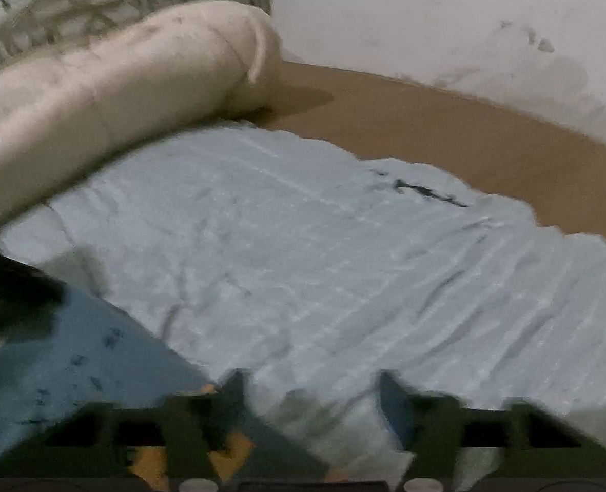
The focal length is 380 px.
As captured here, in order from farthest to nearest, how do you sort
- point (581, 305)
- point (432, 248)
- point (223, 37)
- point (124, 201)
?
point (223, 37)
point (124, 201)
point (432, 248)
point (581, 305)

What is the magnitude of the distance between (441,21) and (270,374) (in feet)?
3.900

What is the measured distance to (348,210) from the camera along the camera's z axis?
330mm

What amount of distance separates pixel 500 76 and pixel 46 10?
1523mm

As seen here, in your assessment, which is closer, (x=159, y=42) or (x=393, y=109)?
(x=159, y=42)

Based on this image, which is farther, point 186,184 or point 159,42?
point 159,42

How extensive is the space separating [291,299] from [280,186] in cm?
16.7

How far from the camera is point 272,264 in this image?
0.275 m

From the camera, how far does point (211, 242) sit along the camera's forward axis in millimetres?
309

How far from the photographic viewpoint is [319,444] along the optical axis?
0.159 metres

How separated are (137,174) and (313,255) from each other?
0.304 m

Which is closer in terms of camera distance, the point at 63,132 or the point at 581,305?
the point at 581,305

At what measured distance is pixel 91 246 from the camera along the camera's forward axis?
32.7cm

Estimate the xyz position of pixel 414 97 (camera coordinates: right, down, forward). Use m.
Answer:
(0.295, -0.405, 0.950)

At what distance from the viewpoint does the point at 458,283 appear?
0.238 m

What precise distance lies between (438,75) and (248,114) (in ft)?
2.121

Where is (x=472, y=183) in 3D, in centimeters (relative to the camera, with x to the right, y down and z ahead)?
(23.9, -9.4, 50.7)

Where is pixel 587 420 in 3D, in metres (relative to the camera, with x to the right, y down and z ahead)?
(0.140, 0.082, 0.136)

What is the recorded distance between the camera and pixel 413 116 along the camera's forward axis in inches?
30.88

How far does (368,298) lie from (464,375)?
8.0cm

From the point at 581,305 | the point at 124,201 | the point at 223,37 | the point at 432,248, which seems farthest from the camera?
the point at 223,37

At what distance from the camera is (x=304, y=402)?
7.02 inches

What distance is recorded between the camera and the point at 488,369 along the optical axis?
0.585ft
